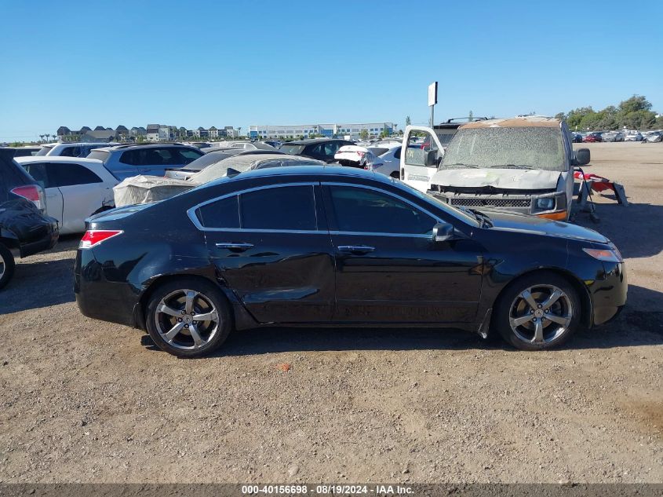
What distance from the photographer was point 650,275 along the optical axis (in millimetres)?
7246

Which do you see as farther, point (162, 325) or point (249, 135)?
point (249, 135)

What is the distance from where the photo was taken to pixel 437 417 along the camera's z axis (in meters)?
3.77

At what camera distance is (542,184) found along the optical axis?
773 cm

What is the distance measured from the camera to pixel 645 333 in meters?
5.17

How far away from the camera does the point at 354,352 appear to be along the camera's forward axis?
15.8ft

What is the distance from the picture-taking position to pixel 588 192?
11969 millimetres

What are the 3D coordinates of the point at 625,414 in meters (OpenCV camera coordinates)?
(2.01, 1.13, 3.78)

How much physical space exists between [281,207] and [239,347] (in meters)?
1.32

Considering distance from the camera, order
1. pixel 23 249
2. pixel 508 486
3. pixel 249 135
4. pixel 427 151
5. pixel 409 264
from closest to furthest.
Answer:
pixel 508 486
pixel 409 264
pixel 23 249
pixel 427 151
pixel 249 135

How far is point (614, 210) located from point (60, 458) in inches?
510

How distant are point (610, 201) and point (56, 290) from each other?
13.4 meters

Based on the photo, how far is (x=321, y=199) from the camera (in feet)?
15.7

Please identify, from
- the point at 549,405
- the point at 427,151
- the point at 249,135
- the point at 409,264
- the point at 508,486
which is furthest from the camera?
the point at 249,135

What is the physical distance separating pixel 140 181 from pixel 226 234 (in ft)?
13.5

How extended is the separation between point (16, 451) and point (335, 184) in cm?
304

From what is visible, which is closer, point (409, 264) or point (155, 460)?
point (155, 460)

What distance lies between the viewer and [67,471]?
10.7ft

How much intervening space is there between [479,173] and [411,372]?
466 centimetres

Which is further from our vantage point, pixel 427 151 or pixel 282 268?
pixel 427 151

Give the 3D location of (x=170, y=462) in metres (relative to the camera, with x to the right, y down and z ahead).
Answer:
(-0.96, 1.28, 3.32)

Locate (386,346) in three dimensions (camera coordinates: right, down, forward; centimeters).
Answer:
(49, 88, 495)

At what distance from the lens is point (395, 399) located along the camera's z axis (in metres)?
4.02
